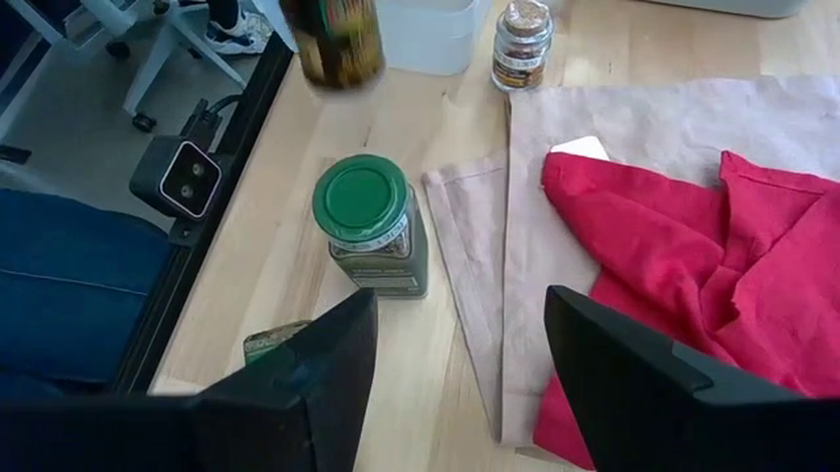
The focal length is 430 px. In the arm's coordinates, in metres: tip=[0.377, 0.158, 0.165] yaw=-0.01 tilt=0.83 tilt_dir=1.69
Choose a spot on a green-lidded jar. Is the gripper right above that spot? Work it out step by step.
Green-lidded jar: at (365, 210)
Where the gripper would land: (474, 389)
Gap right in the picture ≈ -0.043 m
Gap up in the picture ≈ 0.063 m
Picture right, in the arm's axes = (cos(yaw), sin(yaw)) = (cos(-0.01), sin(-0.01)) = (1.000, -0.010)
Picture up, in the arm's axes = (-sin(yaw), cos(yaw)) = (0.010, 1.000)
Move = gap right × picture right + gap up × picture up = -0.043 × (1.000, -0.010) + 0.063 × (0.010, 1.000) = (-0.042, 0.063) m
New position = tip + move = (0.377, 0.158) + (-0.042, 0.063) = (0.335, 0.221) m
Distance to move = √((-0.042)² + 0.063²) = 0.076 m
Lined up (within 0.02 m)? 0.076 ≥ 0.02, so no
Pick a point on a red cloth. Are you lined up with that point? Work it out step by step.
Red cloth: at (718, 256)
Where the gripper would land: (474, 389)
Gap right in the picture ≈ 0.145 m
Gap up in the picture ≈ 0.069 m
Picture right, in the arm's axes = (cos(yaw), sin(yaw)) = (cos(-0.01), sin(-0.01)) = (1.000, -0.010)
Picture up, in the arm's axes = (-sin(yaw), cos(yaw)) = (0.010, 1.000)
Move = gap right × picture right + gap up × picture up = 0.145 × (1.000, -0.010) + 0.069 × (0.010, 1.000) = (0.146, 0.068) m
New position = tip + move = (0.377, 0.158) + (0.146, 0.068) = (0.523, 0.226) m
Distance to move = √(0.146² + 0.068²) = 0.161 m
Lined up (within 0.02 m)? 0.161 ≥ 0.02, so no
